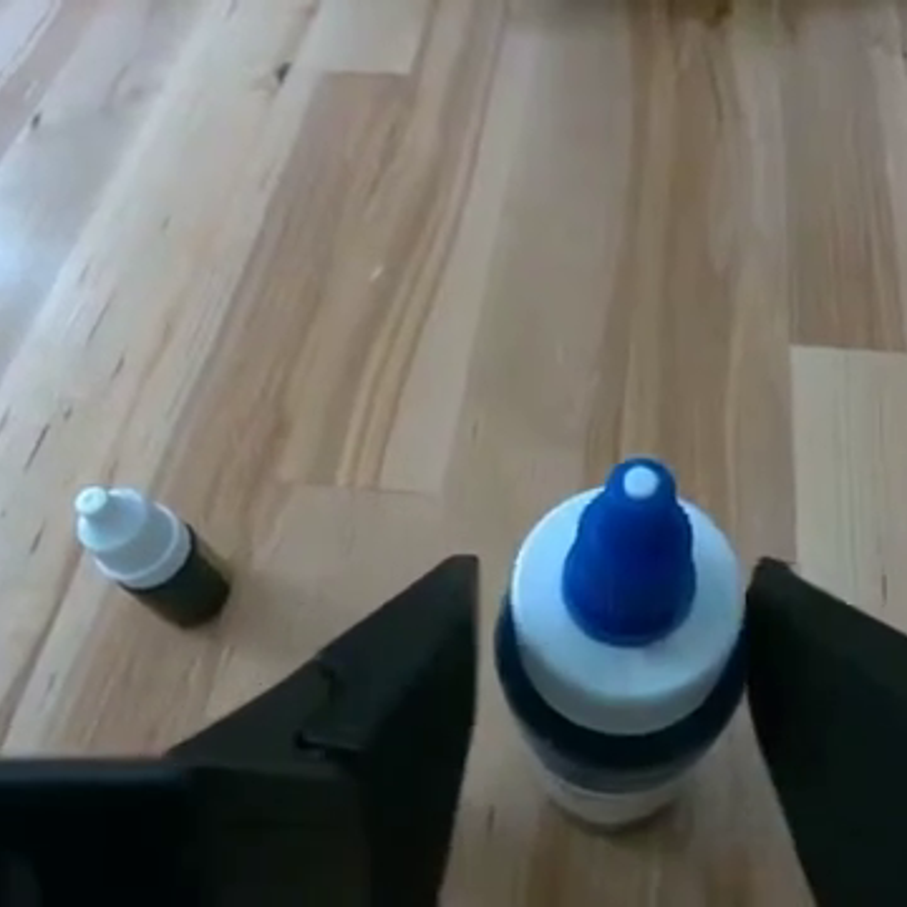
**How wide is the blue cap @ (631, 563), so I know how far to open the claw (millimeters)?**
13

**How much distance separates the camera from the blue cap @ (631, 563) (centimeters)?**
8.3

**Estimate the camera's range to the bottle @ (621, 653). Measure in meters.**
0.090

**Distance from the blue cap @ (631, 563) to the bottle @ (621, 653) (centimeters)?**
1.3

